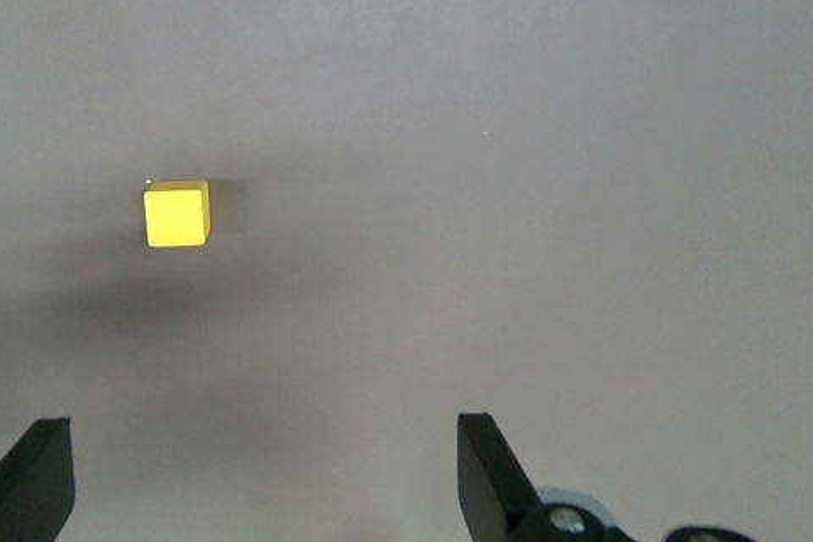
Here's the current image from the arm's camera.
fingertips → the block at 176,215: 403 mm
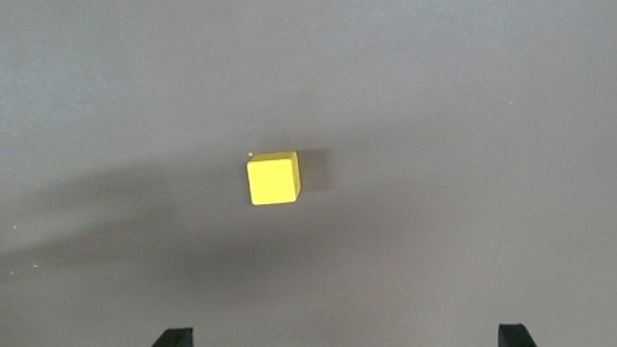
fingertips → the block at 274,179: 409 mm
